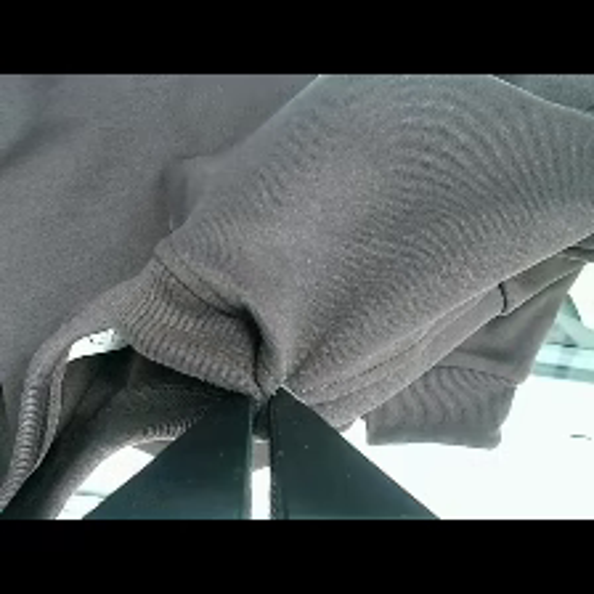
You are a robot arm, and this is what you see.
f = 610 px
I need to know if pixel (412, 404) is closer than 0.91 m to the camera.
Yes.
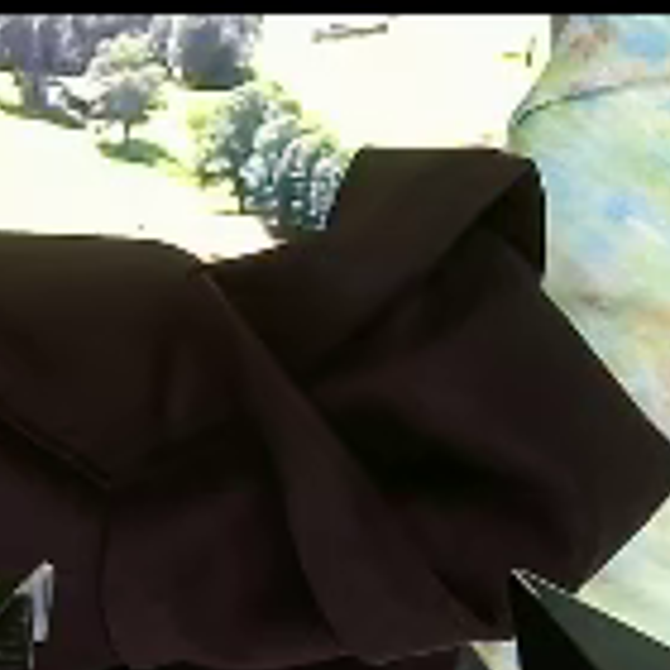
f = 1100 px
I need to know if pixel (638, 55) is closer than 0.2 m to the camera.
No.
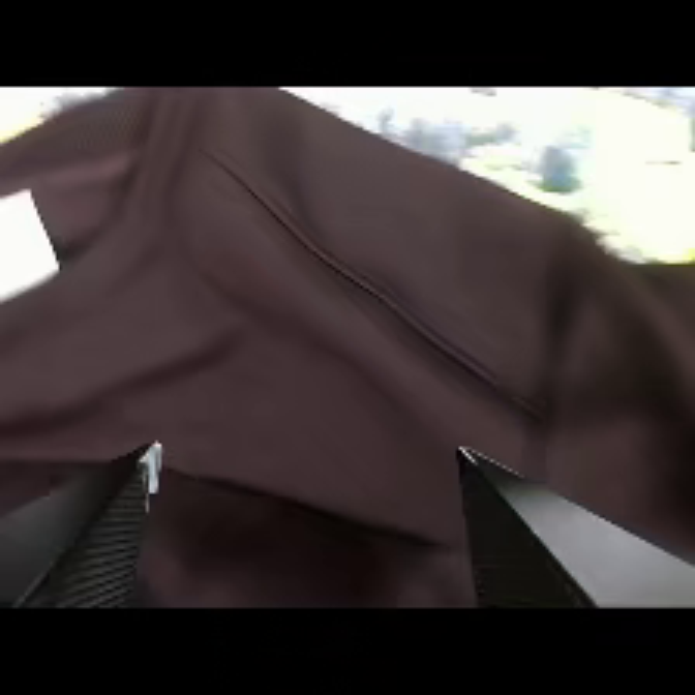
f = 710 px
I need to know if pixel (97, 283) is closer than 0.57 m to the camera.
Yes.
